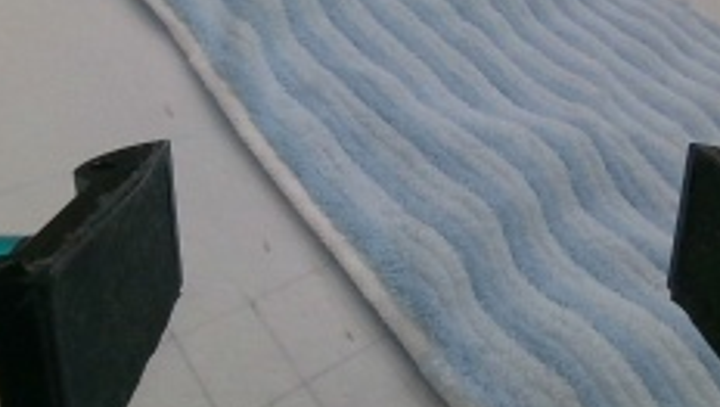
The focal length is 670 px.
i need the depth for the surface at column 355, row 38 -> 250 mm
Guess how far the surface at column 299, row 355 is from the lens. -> 153 mm
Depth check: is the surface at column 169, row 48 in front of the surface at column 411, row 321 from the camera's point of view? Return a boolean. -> false
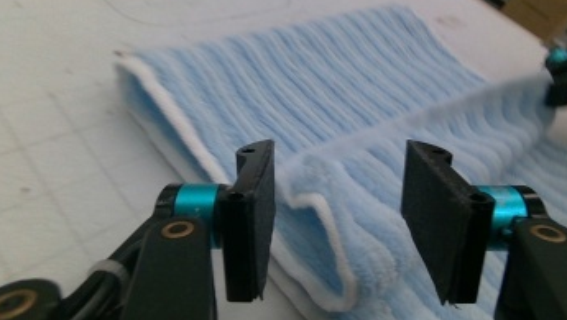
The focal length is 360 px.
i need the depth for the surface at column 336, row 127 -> 197 mm
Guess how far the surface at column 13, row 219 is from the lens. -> 121 mm
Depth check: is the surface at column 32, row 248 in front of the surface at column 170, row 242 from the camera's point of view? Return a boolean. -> false
